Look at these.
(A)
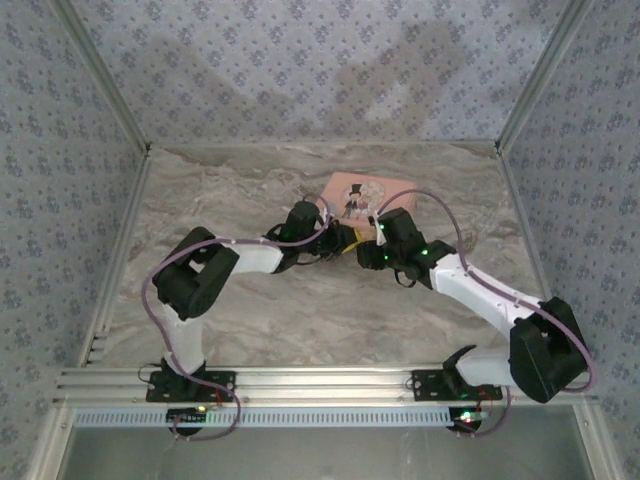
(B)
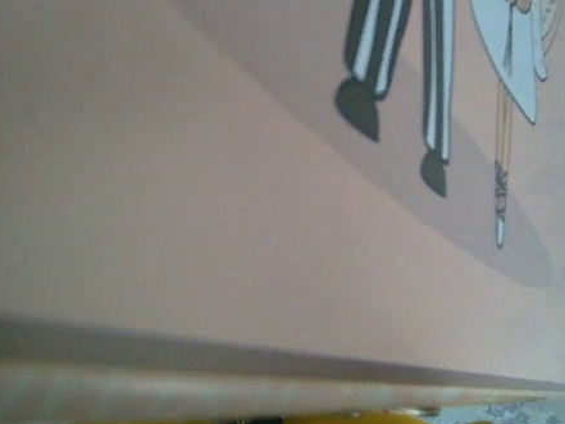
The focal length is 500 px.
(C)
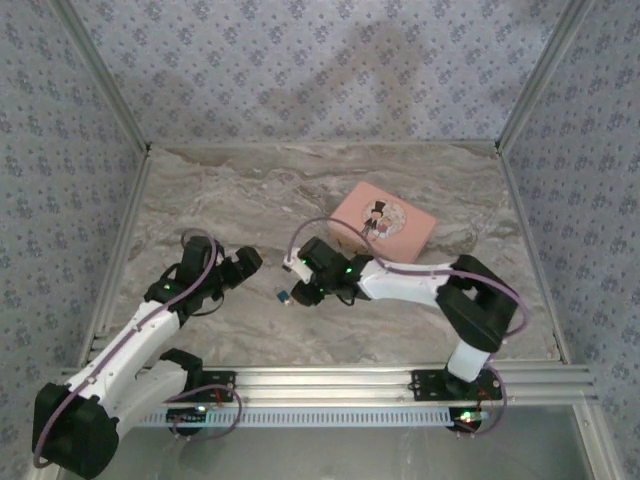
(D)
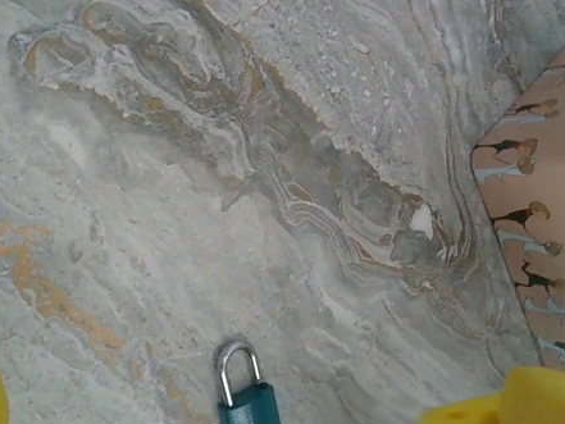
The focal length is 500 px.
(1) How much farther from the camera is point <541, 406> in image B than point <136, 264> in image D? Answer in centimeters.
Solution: 40
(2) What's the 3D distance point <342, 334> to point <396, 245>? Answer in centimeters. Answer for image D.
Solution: 6
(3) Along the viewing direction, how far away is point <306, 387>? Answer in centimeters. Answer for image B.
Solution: 6
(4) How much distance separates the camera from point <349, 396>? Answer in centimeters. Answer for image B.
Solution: 7
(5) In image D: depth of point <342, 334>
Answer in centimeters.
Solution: 26
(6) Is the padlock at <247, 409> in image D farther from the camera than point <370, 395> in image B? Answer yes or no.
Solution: yes
